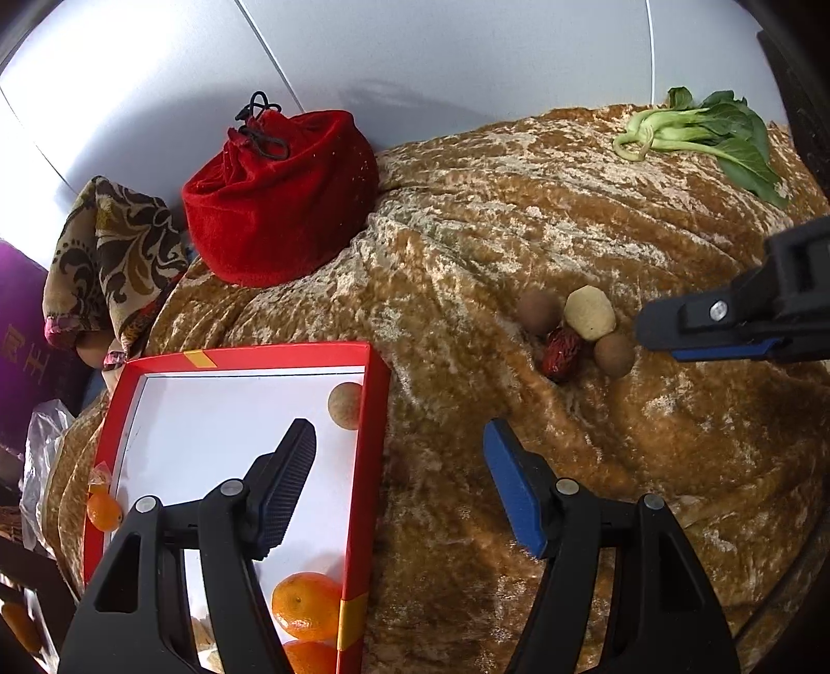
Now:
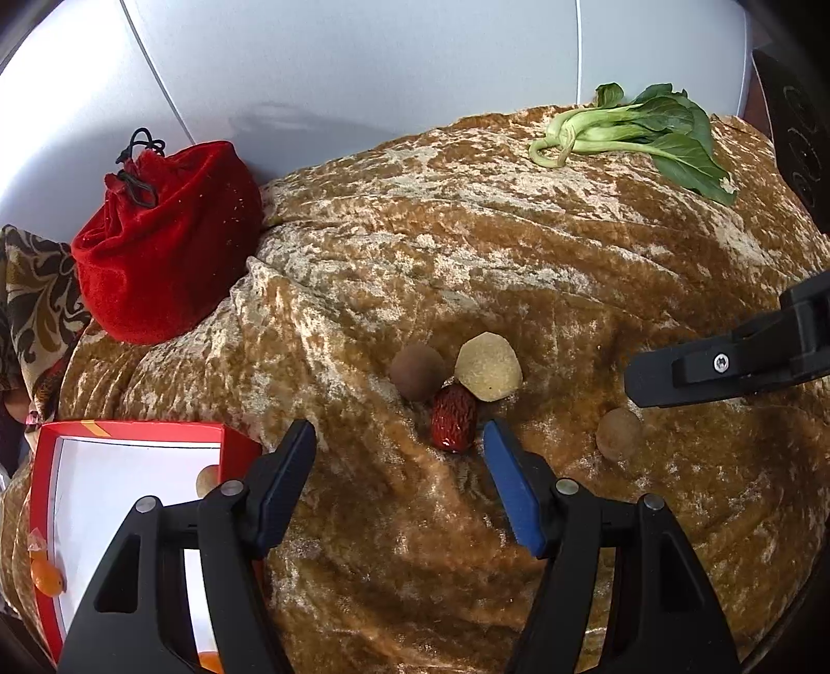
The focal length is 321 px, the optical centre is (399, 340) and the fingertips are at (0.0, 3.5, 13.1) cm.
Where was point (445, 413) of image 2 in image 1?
[556, 349]
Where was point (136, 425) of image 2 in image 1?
[259, 350]
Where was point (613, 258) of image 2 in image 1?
[685, 240]
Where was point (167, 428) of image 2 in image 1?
[298, 350]
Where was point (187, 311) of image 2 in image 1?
[312, 255]
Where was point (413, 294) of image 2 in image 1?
[528, 252]
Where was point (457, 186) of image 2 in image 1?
[556, 169]
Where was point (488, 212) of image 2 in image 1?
[587, 192]
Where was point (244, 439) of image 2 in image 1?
[381, 361]
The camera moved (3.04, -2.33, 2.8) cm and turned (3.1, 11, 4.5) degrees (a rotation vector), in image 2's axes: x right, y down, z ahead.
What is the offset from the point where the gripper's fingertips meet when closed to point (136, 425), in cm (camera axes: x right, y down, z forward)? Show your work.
Match in image 1: (259, 350)
Lens distortion: too large to triangulate
Depth by eye ≈ 12.2 cm
Right of the camera ≈ -13.9 cm
Down from the camera ≈ 4.5 cm
From the fingertips = (right, down, depth) − fingertips = (-13.9, 4.5, 12.2) − (0.0, 3.5, 13.1) = (-13.9, 1.0, -0.9) cm
Between the fingers? no
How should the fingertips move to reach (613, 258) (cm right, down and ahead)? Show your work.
Match in image 1: (685, 240)
Lens distortion: too large to triangulate
Depth by eye ≈ 13.7 cm
Right of the camera ≈ 11.3 cm
Down from the camera ≈ -4.3 cm
From the fingertips = (right, down, depth) − fingertips = (11.3, -4.3, 13.7) − (0.0, 3.5, 13.1) = (11.3, -7.8, 0.6) cm
Between the fingers? no
